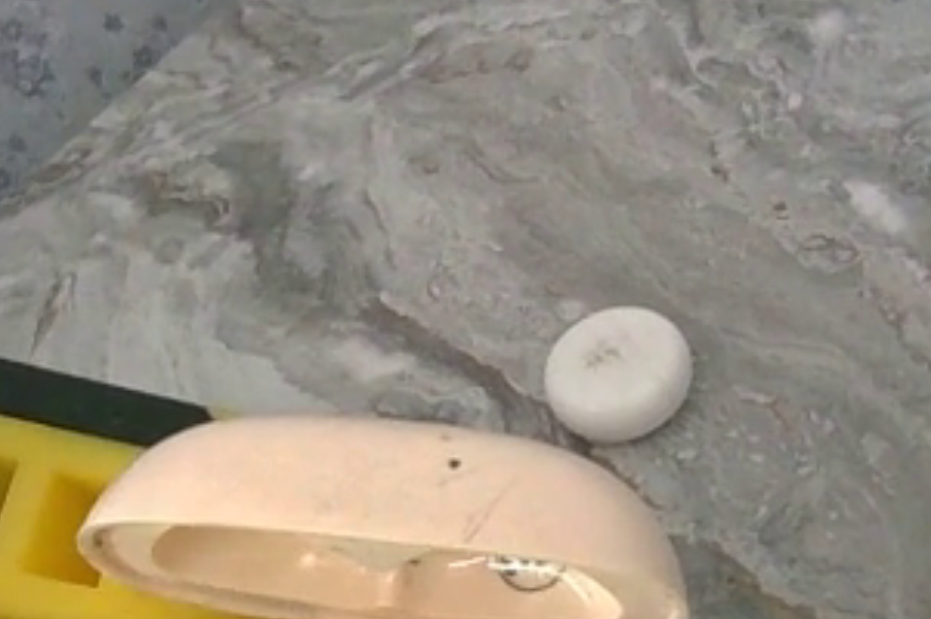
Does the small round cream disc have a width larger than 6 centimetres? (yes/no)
No.

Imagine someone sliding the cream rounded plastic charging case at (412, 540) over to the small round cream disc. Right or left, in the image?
Right.

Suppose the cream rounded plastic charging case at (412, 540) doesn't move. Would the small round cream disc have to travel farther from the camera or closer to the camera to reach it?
Closer.

